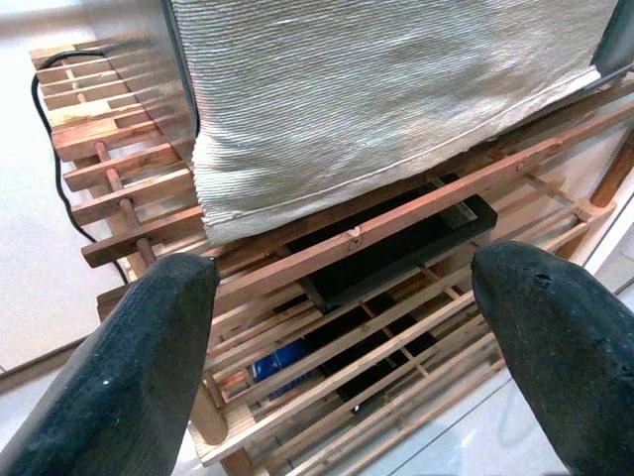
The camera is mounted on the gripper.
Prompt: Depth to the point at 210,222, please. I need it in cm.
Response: 21.4 centimetres

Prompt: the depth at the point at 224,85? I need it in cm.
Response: 17.4 centimetres

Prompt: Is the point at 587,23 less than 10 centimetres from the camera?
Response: nope

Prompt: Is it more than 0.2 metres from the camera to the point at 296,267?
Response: yep

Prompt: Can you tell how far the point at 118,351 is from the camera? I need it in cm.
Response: 6.0 centimetres

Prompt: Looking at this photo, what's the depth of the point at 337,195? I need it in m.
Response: 0.239 metres

